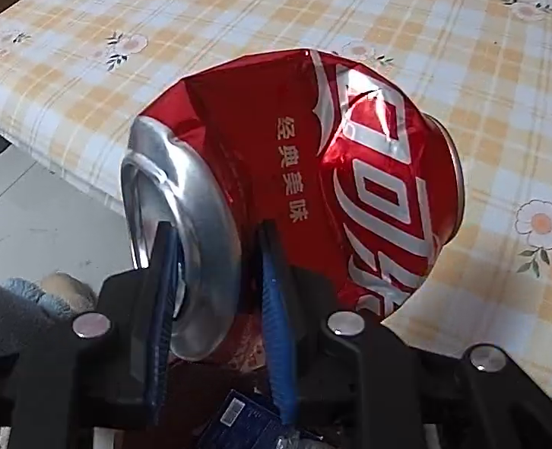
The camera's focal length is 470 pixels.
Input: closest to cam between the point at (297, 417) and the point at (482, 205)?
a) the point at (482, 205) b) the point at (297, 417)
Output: b) the point at (297, 417)
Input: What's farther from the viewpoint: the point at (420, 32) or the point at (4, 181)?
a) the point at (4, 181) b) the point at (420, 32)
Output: a) the point at (4, 181)
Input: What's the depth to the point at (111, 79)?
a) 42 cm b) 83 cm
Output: a) 42 cm
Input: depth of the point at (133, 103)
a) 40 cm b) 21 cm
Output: a) 40 cm
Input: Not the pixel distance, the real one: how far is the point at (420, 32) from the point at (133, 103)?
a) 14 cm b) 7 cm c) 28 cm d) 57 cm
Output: c) 28 cm
